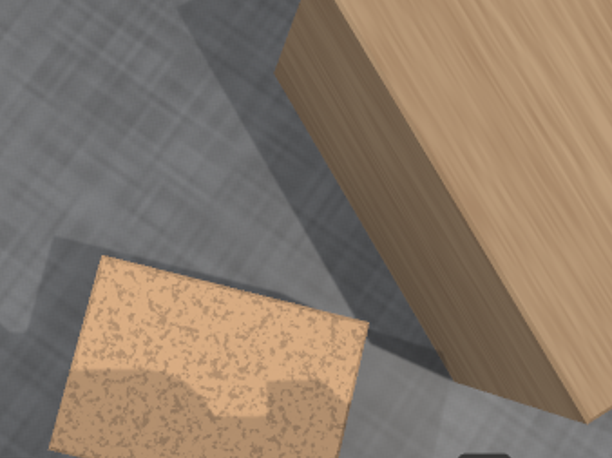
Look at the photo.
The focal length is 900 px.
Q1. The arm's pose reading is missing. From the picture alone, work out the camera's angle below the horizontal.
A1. roughly 82 degrees

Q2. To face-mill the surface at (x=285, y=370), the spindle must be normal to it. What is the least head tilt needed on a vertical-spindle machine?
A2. roughly 0 degrees

